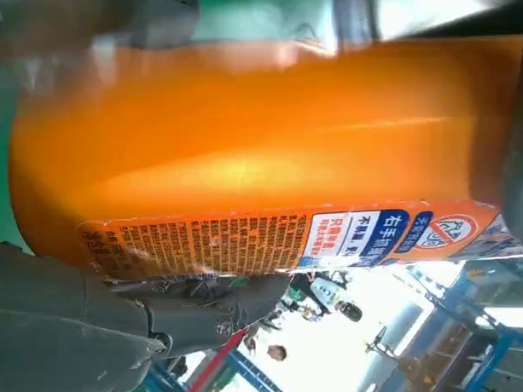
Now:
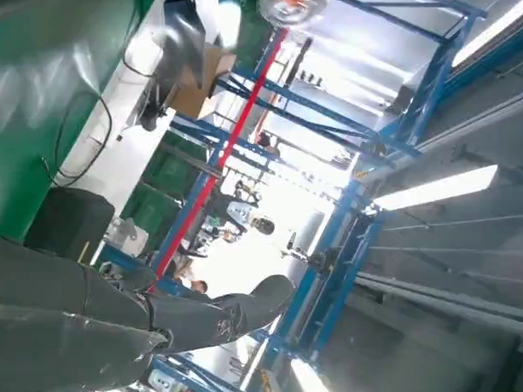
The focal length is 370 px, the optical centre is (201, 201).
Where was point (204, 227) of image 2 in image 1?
[283, 298]
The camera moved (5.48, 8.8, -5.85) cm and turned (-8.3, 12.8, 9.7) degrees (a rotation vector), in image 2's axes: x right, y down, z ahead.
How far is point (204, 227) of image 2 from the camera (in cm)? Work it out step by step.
Match in image 1: (283, 298)
Lens distortion: small
With the camera's turn undone = (283, 298) rotated by (8.3, -12.8, -9.7) degrees = (208, 233)
Shift in y = 233 - 227 = 6 px, too small to triangulate
Depth ≈ 436.1 cm
